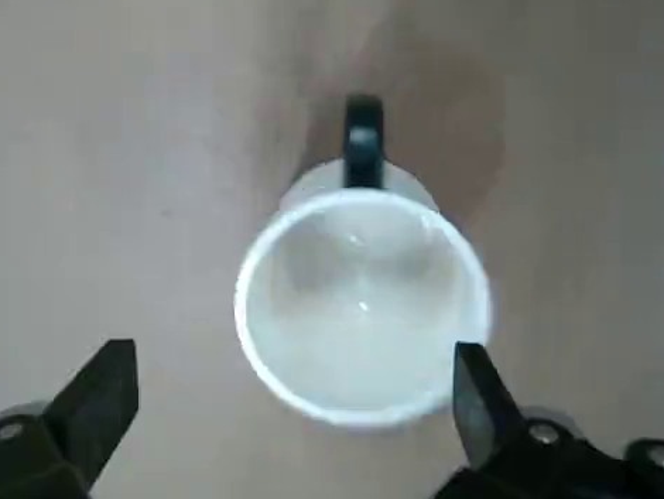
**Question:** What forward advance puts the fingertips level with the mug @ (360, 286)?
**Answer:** Roughly 132 mm ahead of the tips.

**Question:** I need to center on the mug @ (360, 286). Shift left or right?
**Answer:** Right.

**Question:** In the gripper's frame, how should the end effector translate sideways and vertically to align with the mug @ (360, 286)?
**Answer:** The gripper should go 24 mm right and 26 mm down.

